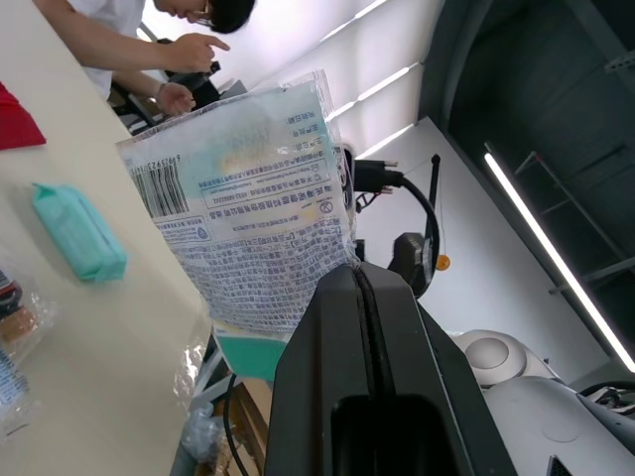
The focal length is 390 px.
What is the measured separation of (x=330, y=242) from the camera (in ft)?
0.34

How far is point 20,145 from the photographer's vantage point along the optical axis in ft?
1.14

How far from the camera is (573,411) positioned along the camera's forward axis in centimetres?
25.0

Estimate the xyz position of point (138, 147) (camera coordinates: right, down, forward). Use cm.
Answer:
(-5.2, -2.6, 11.3)

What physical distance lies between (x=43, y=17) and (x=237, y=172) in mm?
769

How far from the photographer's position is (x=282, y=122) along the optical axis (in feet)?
0.32

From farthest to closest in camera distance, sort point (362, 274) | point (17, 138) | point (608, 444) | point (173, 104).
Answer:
point (173, 104) > point (17, 138) > point (608, 444) > point (362, 274)

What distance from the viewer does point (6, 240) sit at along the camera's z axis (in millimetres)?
276

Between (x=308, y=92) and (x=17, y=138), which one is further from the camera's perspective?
(x=17, y=138)

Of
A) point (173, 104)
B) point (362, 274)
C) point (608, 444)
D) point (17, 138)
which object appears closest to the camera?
point (362, 274)

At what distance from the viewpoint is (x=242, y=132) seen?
103mm

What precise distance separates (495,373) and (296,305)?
0.839ft

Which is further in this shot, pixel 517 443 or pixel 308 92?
pixel 517 443

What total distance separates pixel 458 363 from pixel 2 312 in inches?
10.45

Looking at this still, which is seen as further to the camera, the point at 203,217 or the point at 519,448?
the point at 519,448

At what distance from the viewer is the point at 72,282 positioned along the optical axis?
0.31 meters

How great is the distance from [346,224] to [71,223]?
12.12 inches

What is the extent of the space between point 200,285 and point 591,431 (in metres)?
0.26

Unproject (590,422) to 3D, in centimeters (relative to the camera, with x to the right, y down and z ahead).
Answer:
(17.1, 11.6, 24.2)

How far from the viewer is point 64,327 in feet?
0.91

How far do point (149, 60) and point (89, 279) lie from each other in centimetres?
67.0

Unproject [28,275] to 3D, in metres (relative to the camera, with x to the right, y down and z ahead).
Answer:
(-0.207, 0.026, 0.275)

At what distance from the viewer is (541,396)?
264mm
